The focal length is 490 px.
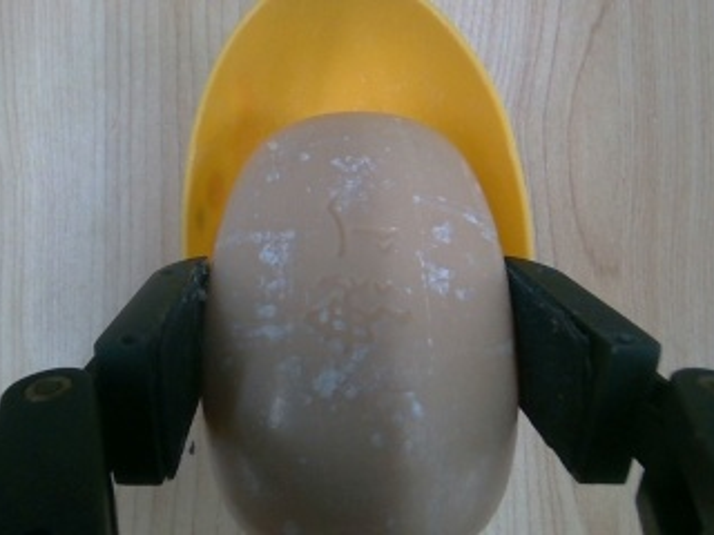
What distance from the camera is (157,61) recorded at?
163mm

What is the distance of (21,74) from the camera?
0.160m

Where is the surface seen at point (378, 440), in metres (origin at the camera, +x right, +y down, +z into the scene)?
(0.003, 0.024, 0.069)

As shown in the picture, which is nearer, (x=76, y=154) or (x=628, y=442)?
(x=628, y=442)

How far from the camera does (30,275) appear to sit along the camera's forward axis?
0.516ft

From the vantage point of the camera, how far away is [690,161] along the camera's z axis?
0.563 ft

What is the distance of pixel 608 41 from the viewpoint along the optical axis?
17.2cm

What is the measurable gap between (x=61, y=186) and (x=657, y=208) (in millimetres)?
203

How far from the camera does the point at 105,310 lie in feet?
0.519

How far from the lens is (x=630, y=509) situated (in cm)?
16.5

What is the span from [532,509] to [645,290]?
0.267 feet

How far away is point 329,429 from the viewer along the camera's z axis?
69 mm

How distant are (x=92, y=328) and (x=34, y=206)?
0.048 meters

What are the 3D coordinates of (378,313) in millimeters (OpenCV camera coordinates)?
(3, 7, 71)

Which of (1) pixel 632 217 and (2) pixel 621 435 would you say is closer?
(2) pixel 621 435

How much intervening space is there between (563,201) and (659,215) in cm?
3.2

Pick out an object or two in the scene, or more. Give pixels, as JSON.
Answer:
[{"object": "dish", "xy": [344, 67]}]
